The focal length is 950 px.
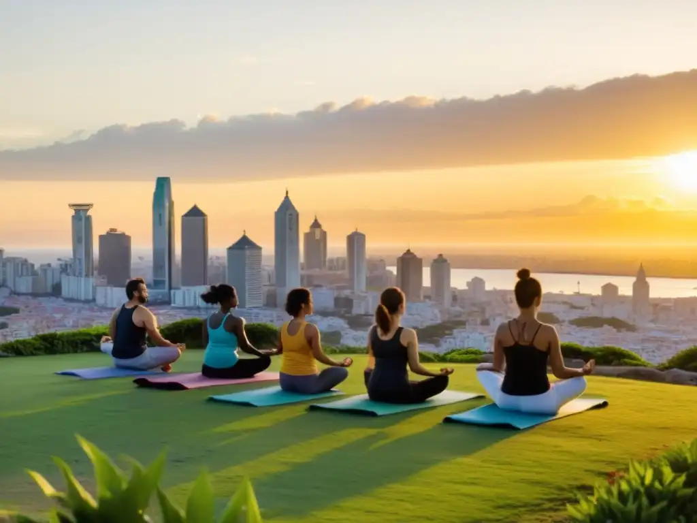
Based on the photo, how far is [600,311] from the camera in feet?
55.9

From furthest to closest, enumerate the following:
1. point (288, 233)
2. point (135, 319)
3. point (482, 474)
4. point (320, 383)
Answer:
1. point (288, 233)
2. point (135, 319)
3. point (320, 383)
4. point (482, 474)

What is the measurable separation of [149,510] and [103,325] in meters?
9.66

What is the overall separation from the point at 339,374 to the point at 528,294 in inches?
86.6

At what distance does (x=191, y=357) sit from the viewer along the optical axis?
1247cm

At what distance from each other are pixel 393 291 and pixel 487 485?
2779mm

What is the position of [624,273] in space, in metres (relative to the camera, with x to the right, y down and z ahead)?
(5.23, 0.23, 18.00)

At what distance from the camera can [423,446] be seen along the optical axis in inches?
249

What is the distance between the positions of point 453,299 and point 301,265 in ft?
12.3

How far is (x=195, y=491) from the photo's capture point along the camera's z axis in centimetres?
247

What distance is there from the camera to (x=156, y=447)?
6.41 meters

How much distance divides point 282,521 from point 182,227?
16907 mm

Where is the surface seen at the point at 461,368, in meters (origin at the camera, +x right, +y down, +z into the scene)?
(1.34, 1.27, 11.30)

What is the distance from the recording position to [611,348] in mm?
12297

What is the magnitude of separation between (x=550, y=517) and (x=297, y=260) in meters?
15.3

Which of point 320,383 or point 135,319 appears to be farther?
point 135,319

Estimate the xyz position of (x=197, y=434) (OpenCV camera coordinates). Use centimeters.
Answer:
(-108, 124, 683)

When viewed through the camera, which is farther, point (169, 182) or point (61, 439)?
point (169, 182)

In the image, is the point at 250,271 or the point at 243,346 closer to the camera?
the point at 243,346

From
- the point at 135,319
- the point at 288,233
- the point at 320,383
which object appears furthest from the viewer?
the point at 288,233

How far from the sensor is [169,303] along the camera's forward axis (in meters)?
19.0

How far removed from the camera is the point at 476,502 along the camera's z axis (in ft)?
16.1

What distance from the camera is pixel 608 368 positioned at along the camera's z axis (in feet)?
36.6
